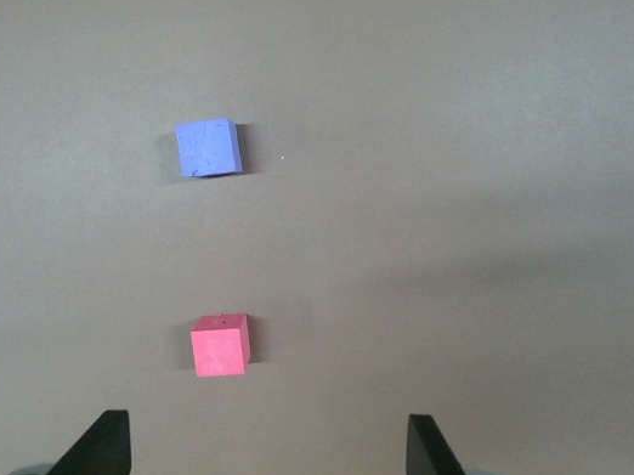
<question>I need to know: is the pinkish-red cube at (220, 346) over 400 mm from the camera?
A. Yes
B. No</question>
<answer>A. Yes</answer>
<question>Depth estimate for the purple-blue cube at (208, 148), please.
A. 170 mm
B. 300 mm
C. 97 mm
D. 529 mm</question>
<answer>D. 529 mm</answer>
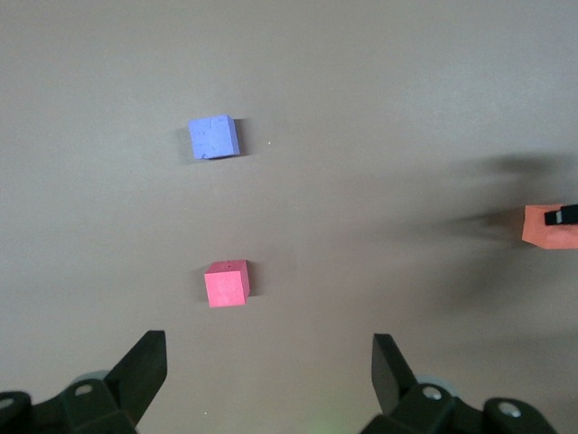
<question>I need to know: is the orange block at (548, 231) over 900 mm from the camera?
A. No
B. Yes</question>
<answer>A. No</answer>
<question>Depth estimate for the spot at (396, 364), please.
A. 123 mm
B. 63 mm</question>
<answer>A. 123 mm</answer>
